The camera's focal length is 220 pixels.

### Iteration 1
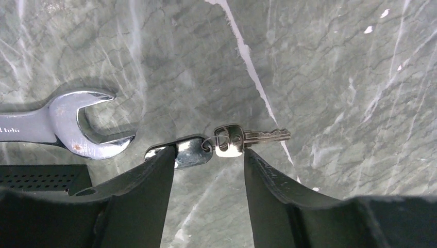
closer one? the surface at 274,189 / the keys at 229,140 The surface at 274,189.

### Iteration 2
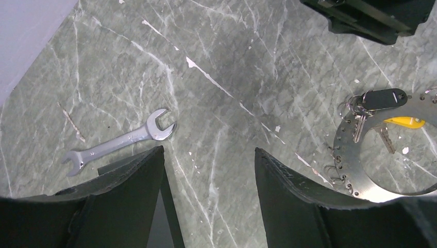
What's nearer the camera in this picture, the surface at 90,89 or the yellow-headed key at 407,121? The yellow-headed key at 407,121.
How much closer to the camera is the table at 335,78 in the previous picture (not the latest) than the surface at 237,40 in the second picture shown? 18.5 cm.
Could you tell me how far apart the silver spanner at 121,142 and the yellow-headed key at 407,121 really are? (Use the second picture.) 38.7 cm.
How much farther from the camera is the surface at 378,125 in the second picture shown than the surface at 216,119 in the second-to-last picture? 11.3 cm.
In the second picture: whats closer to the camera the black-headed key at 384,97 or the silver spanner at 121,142 The black-headed key.
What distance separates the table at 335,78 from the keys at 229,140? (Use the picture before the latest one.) 7.8 cm.
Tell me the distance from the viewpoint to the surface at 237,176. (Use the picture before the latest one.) 17.0 cm.
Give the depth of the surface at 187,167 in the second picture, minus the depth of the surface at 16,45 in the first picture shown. 20.5 cm.
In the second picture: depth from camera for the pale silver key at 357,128 26.5 cm.
